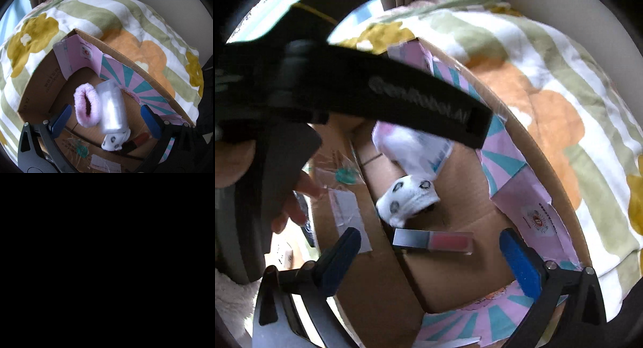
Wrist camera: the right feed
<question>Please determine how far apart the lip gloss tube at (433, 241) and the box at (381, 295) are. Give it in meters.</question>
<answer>0.076 meters</answer>
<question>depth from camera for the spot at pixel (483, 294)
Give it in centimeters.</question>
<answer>14.3 centimeters</answer>
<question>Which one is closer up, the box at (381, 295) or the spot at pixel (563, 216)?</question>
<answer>The spot at pixel (563, 216)</answer>
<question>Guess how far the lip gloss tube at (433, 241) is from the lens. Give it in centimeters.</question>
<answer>16.1 centimeters</answer>
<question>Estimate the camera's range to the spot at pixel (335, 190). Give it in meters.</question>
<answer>0.145 meters</answer>
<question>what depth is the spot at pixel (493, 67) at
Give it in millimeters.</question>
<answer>222 millimeters</answer>
